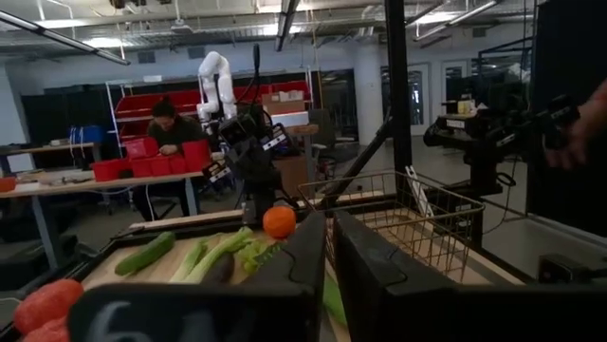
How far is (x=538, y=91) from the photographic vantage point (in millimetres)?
2509

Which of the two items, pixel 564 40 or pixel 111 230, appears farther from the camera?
pixel 111 230

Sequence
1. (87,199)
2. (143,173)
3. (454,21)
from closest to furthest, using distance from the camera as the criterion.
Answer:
1. (143,173)
2. (87,199)
3. (454,21)

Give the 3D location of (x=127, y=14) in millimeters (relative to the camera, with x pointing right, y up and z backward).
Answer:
(-2493, 2227, -4256)

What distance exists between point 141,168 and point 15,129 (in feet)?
12.386

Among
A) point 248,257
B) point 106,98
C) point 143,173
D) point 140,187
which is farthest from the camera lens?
point 106,98

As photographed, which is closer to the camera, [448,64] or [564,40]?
[564,40]

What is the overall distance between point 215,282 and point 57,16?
5.354 metres

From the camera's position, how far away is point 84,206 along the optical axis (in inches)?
159.06

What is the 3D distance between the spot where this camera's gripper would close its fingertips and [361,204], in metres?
0.729

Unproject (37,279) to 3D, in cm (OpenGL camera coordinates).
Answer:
(-212.9, -83.9, -241.4)

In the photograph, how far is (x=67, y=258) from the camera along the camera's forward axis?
268.2cm

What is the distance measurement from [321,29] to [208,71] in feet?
12.112

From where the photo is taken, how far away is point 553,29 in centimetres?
233.4

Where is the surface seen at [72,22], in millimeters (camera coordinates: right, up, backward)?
(-3190, 2073, -4159)

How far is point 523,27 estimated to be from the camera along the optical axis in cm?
547.1

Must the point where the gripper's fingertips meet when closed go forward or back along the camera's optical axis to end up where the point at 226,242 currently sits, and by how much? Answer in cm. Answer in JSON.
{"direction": "forward", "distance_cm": 49.6}

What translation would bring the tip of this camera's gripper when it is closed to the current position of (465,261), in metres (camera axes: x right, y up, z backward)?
(0.241, -0.119, -0.370)

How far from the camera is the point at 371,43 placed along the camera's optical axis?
5532 millimetres

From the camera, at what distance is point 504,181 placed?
35.01 inches

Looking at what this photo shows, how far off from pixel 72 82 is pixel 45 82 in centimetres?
38.2

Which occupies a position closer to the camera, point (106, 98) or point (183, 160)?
point (183, 160)

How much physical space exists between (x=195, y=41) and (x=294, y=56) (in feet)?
5.390

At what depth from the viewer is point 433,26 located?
5.263 m

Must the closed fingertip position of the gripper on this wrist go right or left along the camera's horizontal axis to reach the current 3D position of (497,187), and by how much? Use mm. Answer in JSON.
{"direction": "right", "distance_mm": 527}

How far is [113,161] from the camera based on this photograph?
86.41 inches

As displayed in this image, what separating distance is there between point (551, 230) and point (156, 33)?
217.29 inches
